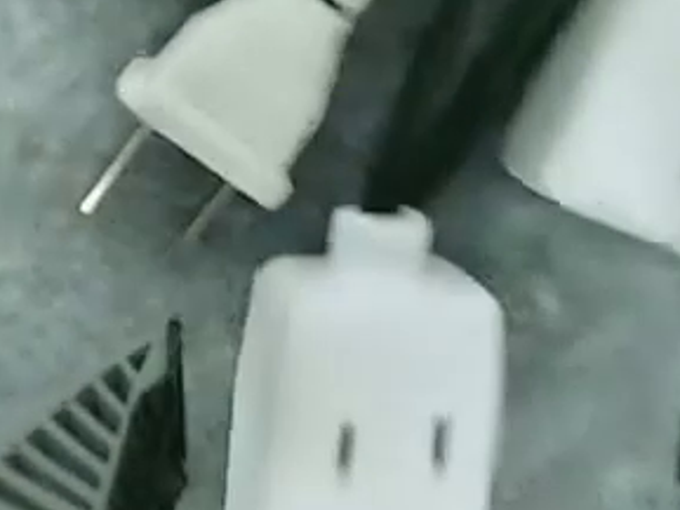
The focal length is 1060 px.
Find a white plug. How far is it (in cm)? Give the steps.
Position in the image: (372, 356)
Endpoints: (230, 430), (495, 457)
Size in pixels = √((495 − 230)² + (457 − 430)²) = 266 px
Real size ≈ 3.2 cm
Depth = focal length × real size ÷ size in pixels = 1060 × 3.2 ÷ 266 = 12.8 cm
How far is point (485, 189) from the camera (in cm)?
14.3
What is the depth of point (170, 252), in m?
0.140
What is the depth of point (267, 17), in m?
0.123
